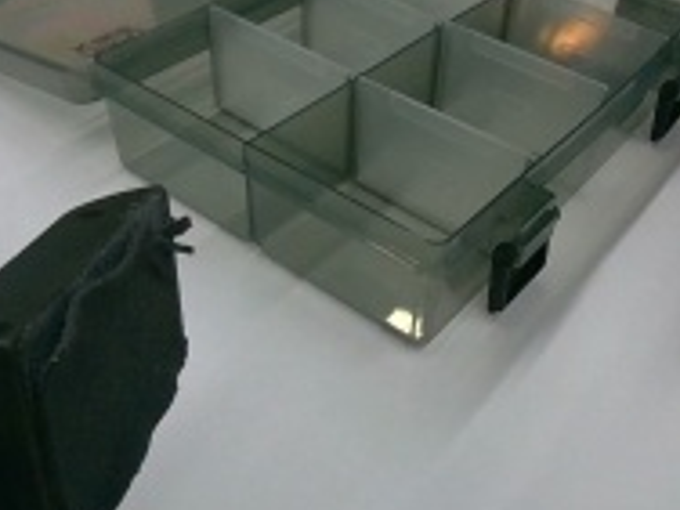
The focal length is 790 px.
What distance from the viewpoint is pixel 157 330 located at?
9.9 centimetres

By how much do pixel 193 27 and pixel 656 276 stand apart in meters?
0.173

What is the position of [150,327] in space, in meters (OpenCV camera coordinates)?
(-0.023, 0.009, 0.097)

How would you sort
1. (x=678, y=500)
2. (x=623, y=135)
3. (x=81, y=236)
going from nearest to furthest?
(x=81, y=236) < (x=678, y=500) < (x=623, y=135)

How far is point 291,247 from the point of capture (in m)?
0.234

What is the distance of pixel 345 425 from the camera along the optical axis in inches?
7.93

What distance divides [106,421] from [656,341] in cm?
18.2

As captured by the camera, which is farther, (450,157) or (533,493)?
(450,157)

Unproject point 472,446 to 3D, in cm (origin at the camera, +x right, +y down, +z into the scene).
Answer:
(3.4, 4.9, 19.7)

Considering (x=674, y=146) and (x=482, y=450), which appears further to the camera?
(x=674, y=146)

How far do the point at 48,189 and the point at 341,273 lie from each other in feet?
0.351

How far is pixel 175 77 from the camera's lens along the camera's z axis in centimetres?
27.2

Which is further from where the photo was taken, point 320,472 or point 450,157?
point 450,157

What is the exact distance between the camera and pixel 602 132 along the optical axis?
24.5cm

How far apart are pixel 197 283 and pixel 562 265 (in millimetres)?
114

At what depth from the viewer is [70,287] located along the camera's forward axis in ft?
0.266

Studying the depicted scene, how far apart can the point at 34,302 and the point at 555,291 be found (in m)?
0.187

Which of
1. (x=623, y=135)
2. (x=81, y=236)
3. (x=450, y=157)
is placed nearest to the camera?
(x=81, y=236)

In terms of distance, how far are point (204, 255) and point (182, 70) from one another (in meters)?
0.070

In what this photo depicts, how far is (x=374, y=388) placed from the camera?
210 millimetres

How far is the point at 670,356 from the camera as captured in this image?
220 mm

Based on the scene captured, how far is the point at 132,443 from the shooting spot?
0.092 meters

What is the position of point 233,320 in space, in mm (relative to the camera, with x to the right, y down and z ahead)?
(-30, 19, 227)
